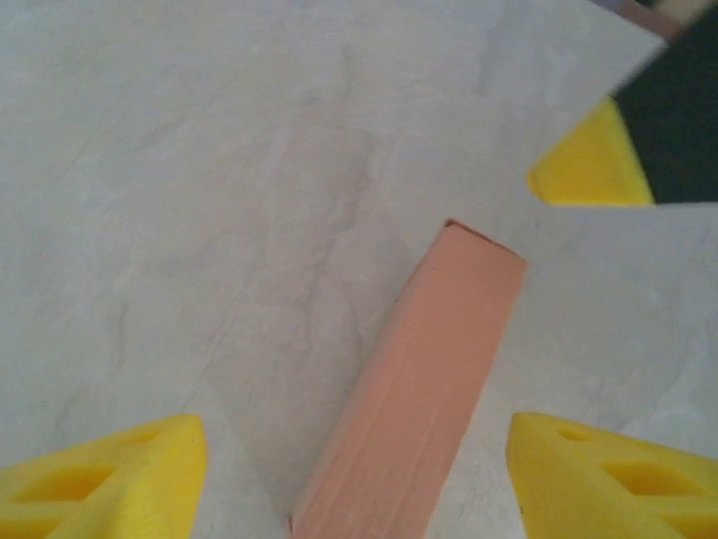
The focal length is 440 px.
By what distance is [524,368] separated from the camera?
0.954ft

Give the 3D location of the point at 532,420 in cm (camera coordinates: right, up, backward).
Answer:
(3.4, -2.8, -8.3)

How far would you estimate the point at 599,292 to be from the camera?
1.062 feet

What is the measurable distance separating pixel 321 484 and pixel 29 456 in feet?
0.578

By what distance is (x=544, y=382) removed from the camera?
28.9 centimetres

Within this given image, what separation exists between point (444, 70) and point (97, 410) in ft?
1.228

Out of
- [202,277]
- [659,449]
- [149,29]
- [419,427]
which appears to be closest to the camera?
[659,449]

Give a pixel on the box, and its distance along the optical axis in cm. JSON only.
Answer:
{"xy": [415, 393], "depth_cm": 16.9}

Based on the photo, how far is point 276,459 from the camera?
0.246 metres

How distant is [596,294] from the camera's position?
12.70 inches

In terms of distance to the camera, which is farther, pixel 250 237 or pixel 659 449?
pixel 250 237

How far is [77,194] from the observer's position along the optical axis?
0.291 m

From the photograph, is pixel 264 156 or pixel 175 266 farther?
pixel 264 156

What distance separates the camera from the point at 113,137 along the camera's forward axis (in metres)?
0.313

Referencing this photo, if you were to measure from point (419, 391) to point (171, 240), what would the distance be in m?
0.198

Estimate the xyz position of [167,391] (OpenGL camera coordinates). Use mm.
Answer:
(-106, -69, -251)

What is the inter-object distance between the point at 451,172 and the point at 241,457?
252 millimetres

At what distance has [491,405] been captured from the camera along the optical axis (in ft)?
0.911
